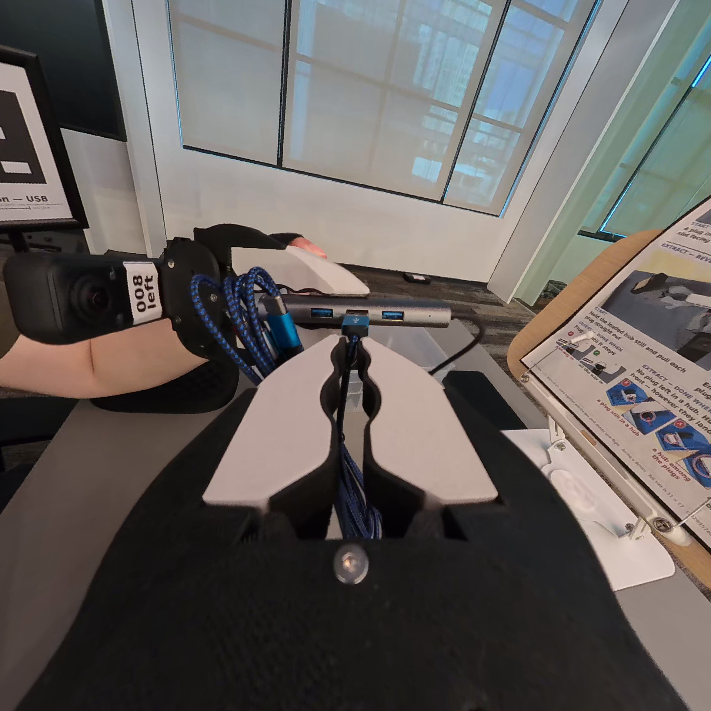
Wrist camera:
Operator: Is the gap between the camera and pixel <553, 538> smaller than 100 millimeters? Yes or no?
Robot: Yes
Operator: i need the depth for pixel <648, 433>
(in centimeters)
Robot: 29.8 centimeters or so.
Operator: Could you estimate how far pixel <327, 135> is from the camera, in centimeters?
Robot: About 241.5 centimeters.
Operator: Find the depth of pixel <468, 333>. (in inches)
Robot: Roughly 31.3 inches from the viewpoint.
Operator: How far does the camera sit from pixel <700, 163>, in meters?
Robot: Somewhere near 3.290 meters.
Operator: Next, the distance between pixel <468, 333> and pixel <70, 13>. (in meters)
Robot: I get 1.446 meters.
